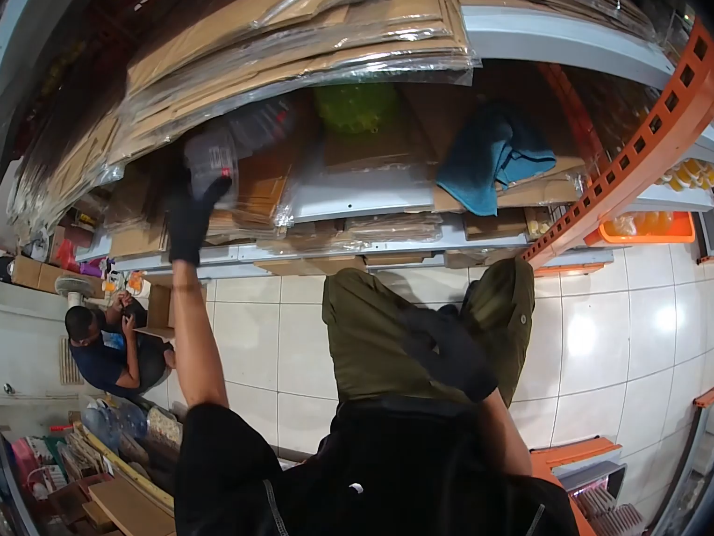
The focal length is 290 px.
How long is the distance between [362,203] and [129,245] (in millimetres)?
683

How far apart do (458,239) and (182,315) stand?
0.632 meters

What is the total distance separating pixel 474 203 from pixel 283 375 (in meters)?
1.089

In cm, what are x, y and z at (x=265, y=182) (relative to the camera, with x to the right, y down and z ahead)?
(-17.2, -16.3, 51.1)

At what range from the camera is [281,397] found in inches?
45.58

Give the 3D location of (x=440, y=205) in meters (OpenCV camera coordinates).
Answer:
(0.133, -0.099, 0.436)

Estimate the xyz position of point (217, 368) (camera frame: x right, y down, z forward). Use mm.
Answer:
(-213, 155, 385)

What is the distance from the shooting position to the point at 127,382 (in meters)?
1.134

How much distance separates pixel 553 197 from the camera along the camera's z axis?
1.277ft

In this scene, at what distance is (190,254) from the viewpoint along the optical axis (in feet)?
1.180

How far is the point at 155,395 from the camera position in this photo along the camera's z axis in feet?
5.253

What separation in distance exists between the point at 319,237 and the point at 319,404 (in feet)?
2.417

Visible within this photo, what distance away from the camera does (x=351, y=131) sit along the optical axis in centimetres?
49.2

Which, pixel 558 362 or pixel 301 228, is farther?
pixel 558 362

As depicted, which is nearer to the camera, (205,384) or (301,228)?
(205,384)

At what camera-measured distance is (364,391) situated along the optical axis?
0.531m

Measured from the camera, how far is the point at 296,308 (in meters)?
1.218

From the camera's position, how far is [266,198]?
1.697 feet

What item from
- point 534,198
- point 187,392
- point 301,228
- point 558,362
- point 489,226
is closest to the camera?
point 187,392

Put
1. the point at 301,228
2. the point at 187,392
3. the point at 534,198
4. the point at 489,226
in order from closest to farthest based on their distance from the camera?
1. the point at 187,392
2. the point at 534,198
3. the point at 489,226
4. the point at 301,228

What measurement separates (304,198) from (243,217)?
5.15 inches

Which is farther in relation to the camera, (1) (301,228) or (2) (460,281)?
(2) (460,281)

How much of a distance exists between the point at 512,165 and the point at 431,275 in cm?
71.2
